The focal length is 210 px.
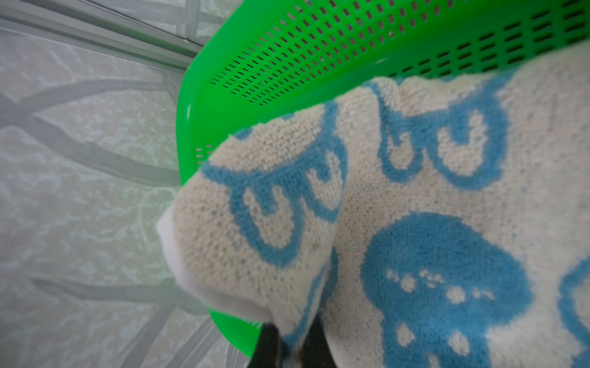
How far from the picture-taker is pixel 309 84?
21.1 centimetres

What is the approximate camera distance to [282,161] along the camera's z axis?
66mm

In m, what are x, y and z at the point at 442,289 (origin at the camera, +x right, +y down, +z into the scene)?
(0.059, 0.040, 0.082)

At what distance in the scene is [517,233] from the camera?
6.7 centimetres

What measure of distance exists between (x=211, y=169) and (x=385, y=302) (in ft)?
0.288

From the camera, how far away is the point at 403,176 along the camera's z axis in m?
0.080

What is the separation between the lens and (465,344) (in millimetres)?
81

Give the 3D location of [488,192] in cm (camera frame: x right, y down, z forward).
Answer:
(6.3, 0.3, 6.7)

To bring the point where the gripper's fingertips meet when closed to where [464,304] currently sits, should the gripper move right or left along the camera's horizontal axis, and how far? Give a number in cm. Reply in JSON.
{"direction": "right", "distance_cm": 6.7}

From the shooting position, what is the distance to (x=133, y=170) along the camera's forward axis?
0.245 meters

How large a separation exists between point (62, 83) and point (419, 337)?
35.1cm

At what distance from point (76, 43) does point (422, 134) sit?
0.334 metres

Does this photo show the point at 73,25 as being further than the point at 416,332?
Yes

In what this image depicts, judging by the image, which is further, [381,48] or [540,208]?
[381,48]

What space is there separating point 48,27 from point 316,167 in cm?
30.8

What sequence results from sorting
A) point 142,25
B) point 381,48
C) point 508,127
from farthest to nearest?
point 142,25 → point 381,48 → point 508,127

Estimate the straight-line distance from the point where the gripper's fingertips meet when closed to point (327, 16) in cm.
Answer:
16.8

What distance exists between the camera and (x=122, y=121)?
0.801ft

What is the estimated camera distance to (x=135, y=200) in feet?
0.795

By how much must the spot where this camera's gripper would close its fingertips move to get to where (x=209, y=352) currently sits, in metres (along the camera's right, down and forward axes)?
(-0.111, 0.159, 0.181)

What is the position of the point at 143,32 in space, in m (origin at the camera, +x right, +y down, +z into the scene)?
(-0.178, -0.167, 0.245)

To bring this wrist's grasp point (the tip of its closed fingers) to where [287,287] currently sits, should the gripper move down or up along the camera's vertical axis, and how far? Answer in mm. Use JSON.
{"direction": "up", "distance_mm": 20}

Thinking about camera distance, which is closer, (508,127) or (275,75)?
(508,127)

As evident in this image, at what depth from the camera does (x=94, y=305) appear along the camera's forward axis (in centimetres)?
20.6

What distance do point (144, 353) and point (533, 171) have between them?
0.339 metres

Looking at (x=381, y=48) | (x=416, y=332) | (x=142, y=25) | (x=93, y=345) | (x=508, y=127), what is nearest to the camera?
(x=508, y=127)

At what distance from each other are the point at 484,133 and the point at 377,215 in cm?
4.3
